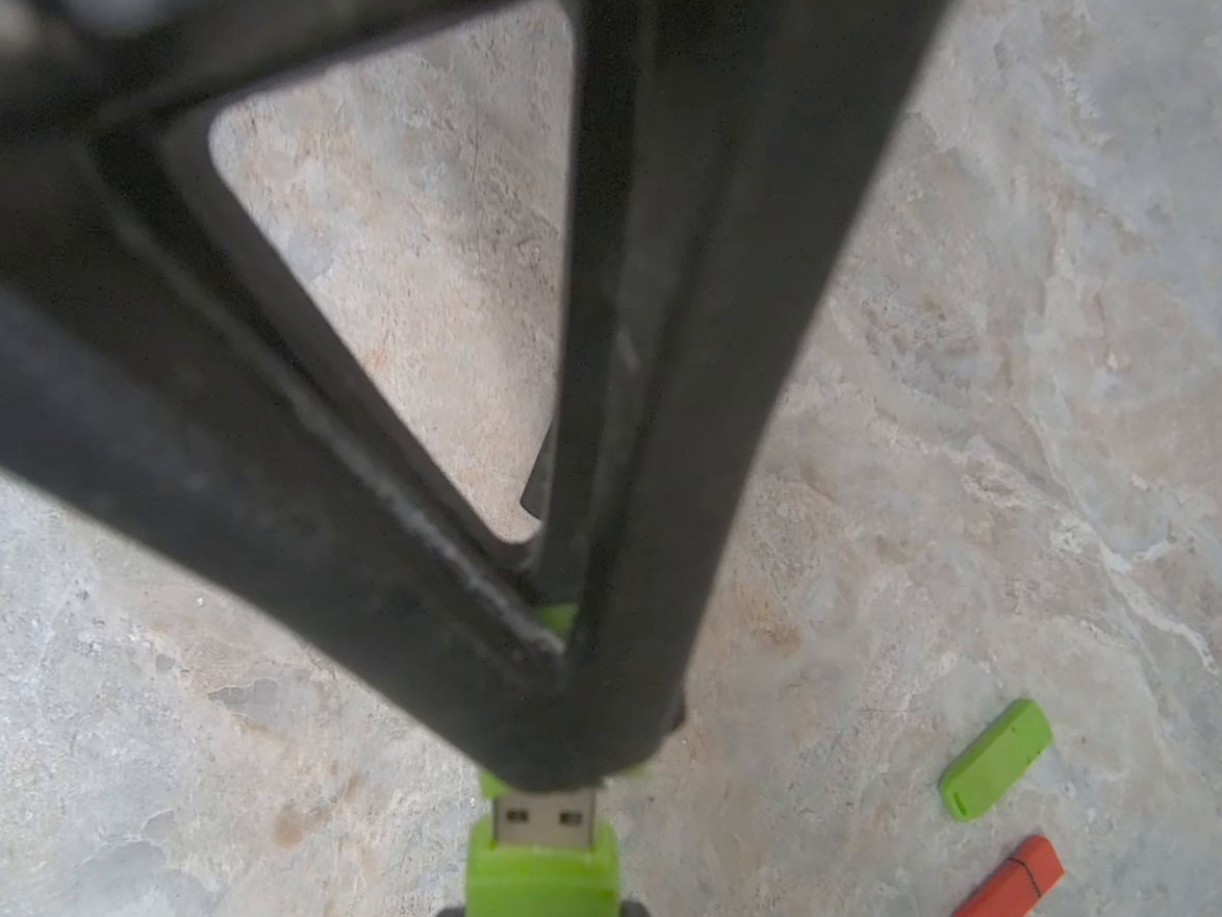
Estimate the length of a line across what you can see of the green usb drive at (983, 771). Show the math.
True size ≈ 5.8 cm
Edges: (947, 808), (1042, 713)
Apparent size = sqrt((1042 - 947)^2 + (808 - 713)^2) = 134 px
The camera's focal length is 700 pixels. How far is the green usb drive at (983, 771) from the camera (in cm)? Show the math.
Depth = focal length * true size / apparent size = 700 * 5.8 / 134 = 30.3 cm
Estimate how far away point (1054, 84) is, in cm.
32.6
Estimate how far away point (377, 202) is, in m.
0.234
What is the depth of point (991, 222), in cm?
31.2
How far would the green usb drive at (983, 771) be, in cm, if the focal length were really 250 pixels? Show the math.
Depth = focal length * true size / apparent size = 250 * 5.8 / 134 = 10.8 cm
